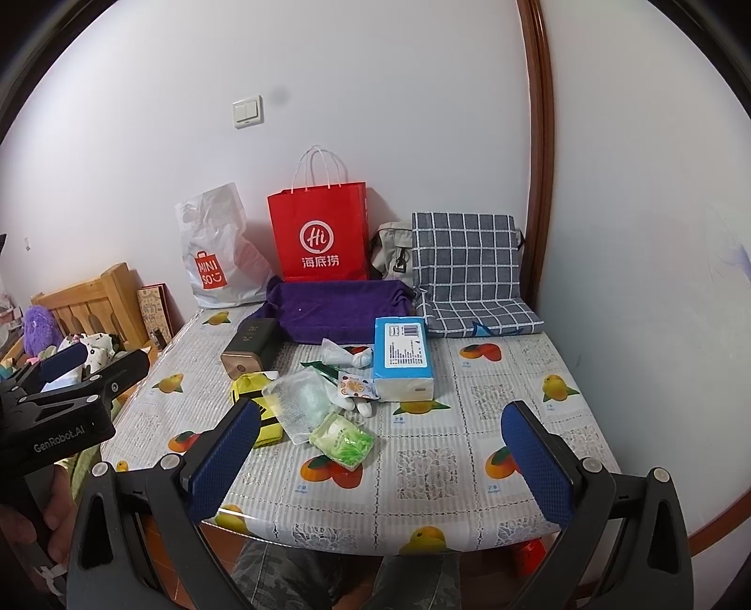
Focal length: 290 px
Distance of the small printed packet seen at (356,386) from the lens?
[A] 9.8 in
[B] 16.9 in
B
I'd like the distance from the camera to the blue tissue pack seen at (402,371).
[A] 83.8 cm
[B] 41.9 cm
B
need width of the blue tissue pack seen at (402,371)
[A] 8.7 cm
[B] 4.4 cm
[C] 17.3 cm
A
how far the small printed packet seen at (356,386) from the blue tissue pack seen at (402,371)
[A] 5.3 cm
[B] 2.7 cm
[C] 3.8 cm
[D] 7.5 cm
D
